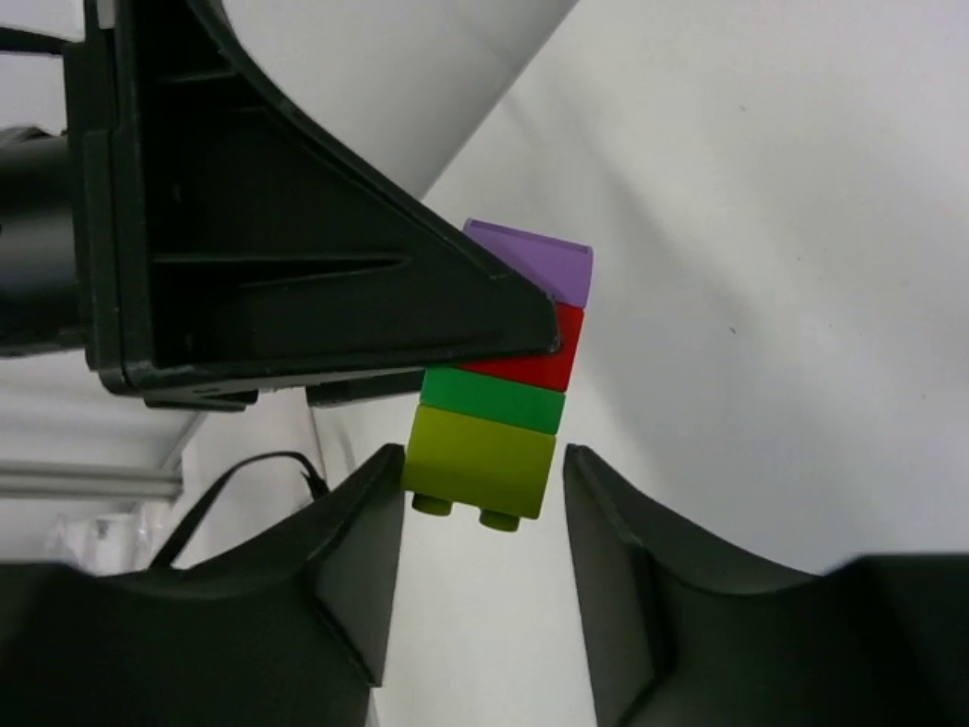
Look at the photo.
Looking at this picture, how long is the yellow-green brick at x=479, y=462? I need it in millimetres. 31 mm.
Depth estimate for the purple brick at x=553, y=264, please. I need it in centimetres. 13.6 cm.
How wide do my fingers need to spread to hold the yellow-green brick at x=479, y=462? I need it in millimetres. 18 mm.
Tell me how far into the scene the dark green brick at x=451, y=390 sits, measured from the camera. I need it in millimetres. 131 mm.
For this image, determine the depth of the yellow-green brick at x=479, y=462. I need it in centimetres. 13.1 cm.
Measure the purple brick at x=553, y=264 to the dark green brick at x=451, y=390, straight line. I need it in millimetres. 37 mm.
